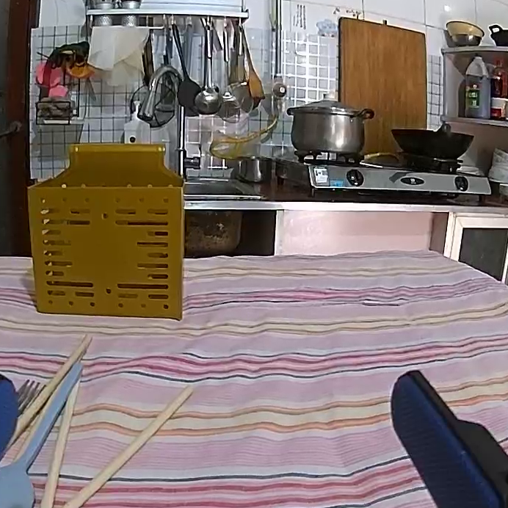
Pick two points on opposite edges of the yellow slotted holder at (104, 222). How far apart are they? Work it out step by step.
Physical size ≈ 15.2 cm
Opposite edges: (30, 231), (183, 231)
Size in pixels = 183 - 30 = 153 px
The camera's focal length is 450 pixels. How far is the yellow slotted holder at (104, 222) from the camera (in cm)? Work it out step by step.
Distance = focal length × physical size / size in pixels = 450 × 15.2 / 153 = 44.7 cm
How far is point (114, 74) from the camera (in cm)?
148.9
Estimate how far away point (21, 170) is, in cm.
167.8
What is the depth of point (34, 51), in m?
1.552
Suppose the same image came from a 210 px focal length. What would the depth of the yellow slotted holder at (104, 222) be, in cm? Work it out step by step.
Distance = focal length × physical size / size in pixels = 210 × 15.2 / 153 = 20.9 cm
